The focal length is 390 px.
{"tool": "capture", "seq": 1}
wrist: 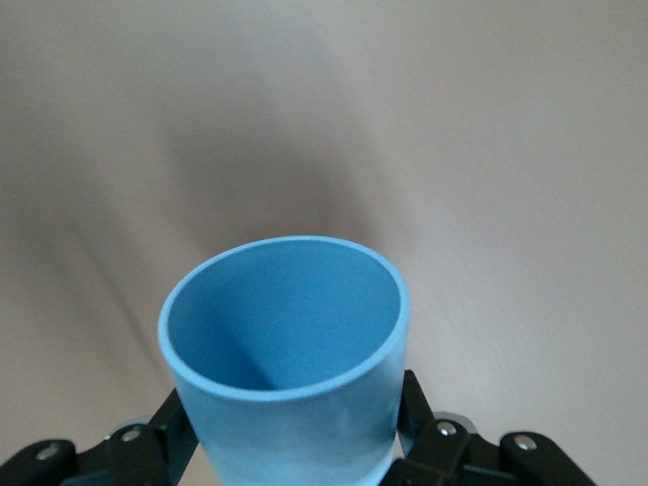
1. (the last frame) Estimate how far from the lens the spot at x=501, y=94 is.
24.0 centimetres
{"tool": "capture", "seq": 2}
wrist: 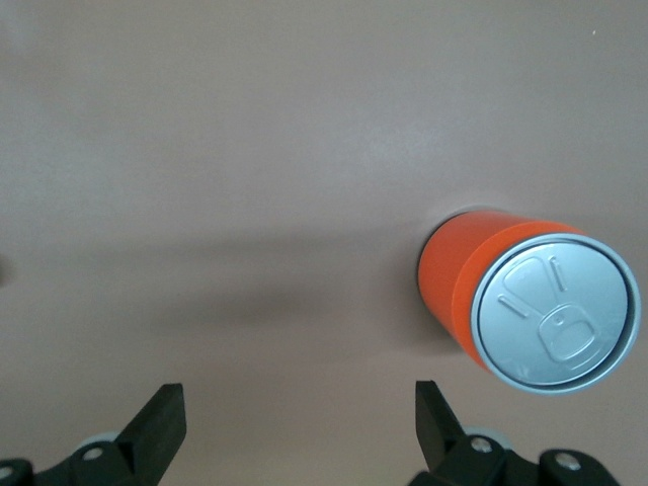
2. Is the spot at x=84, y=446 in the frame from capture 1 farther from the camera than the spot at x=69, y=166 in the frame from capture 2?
no
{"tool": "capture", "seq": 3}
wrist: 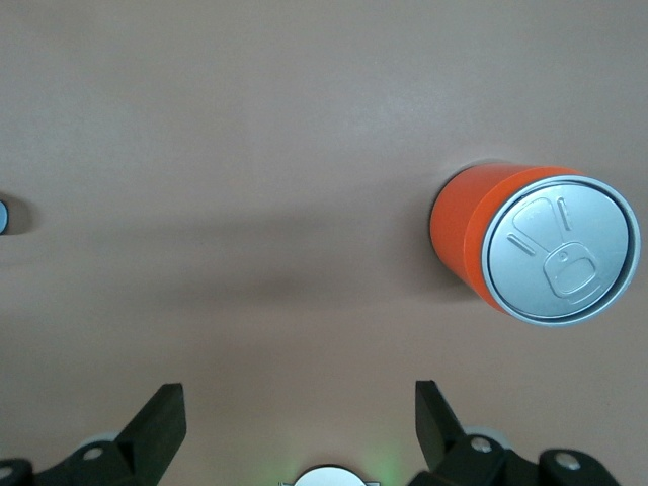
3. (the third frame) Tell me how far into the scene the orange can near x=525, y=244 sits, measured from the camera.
41.2 centimetres
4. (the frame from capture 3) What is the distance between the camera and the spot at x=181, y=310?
65.8 centimetres
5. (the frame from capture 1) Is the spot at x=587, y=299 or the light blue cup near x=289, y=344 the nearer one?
the light blue cup near x=289, y=344
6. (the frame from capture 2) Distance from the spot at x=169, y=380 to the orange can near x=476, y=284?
49.0 centimetres
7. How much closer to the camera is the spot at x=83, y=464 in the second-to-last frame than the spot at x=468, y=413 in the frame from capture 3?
57.9 centimetres
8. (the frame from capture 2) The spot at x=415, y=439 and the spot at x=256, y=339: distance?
30.2 centimetres
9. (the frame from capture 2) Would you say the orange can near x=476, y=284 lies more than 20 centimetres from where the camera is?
yes
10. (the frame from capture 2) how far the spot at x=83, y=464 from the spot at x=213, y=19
57.3 centimetres
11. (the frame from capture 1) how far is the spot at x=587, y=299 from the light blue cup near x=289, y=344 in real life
19.3 centimetres
